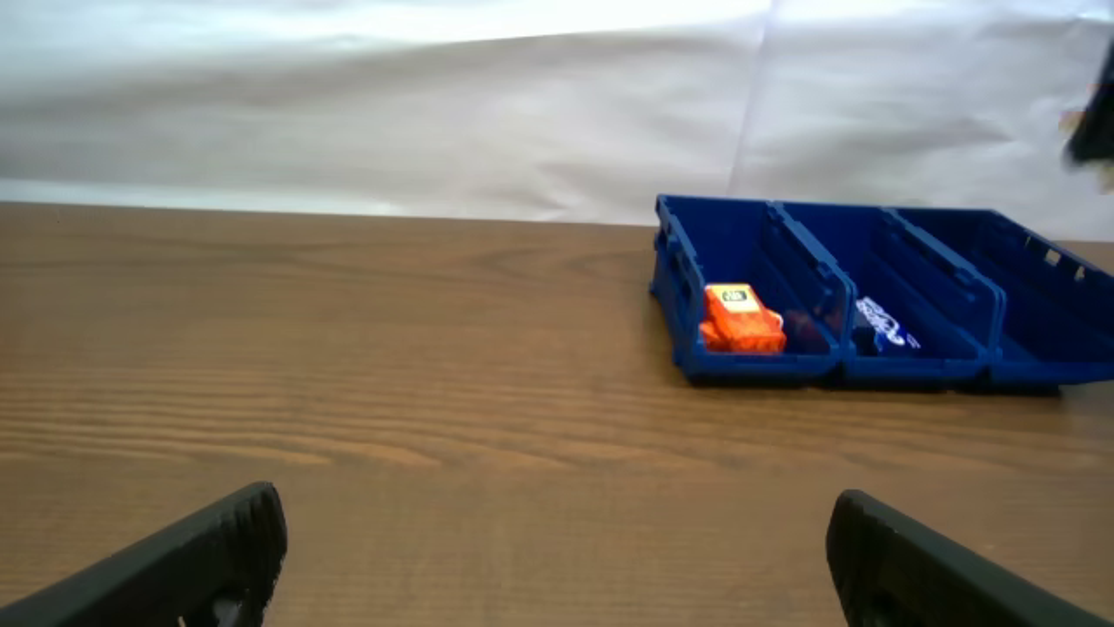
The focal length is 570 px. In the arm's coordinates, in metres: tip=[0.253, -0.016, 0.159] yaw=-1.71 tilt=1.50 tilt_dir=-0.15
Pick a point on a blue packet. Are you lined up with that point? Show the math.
Blue packet: pixel (883, 340)
Spot straight below the gripper: below the image
Gap right in the image ≈ 0.231 m
Gap up in the image ≈ 0.281 m
Image right, in the arm's axes = (cos(yaw), sin(yaw)) = (cos(-1.71), sin(-1.71)) = (-0.139, -0.990)
Image up, in the arm's axes = (-sin(yaw), cos(yaw)) = (0.990, -0.139)
Move = gap right × image right + gap up × image up = 0.231 × (-0.139, -0.990) + 0.281 × (0.990, -0.139) = (0.246, -0.268) m
Goal = tip + move = (0.253, -0.016) + (0.246, -0.268) = (0.499, -0.284) m
Length of the move = √(0.246² + (-0.268)²) = 0.364 m
Lined up (within 0.02 m)? 0.364 ≥ 0.02, so no
